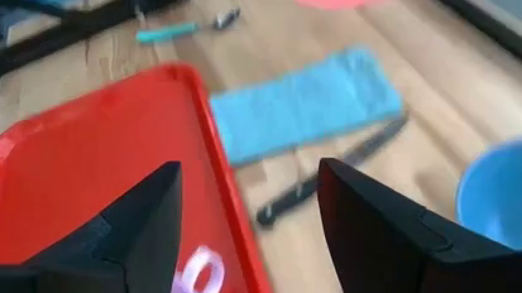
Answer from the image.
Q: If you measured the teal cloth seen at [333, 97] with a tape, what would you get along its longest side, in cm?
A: 21.5cm.
